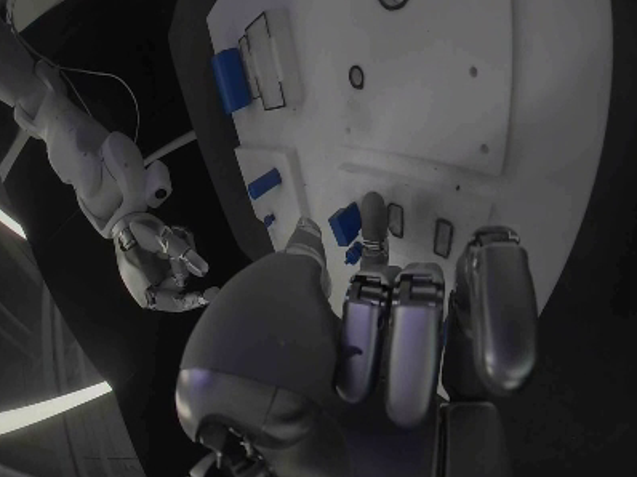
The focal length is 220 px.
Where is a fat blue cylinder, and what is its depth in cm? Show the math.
Position in the image: (231, 76)
Endpoints: (223, 50), (240, 108)
Size in pixels = sqrt((240 - 223)^2 + (108 - 50)^2) = 60 px
Physical size: about 6.1 cm
Depth = focal length * physical size / size in pixels = 220 * 6.1 / 60 = 22.4 cm
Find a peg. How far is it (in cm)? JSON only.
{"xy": [343, 224], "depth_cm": 17.0}
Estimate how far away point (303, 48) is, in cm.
15.0
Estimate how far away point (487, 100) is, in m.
0.076
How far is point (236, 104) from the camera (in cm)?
22.4
